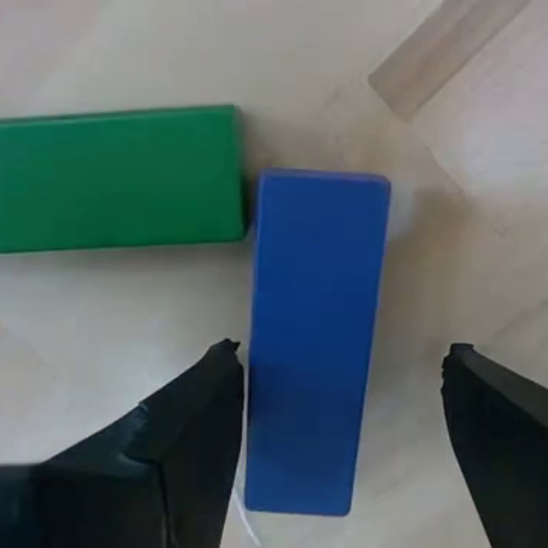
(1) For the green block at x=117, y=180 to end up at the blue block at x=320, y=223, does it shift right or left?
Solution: right
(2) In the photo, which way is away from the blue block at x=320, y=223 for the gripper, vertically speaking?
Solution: down
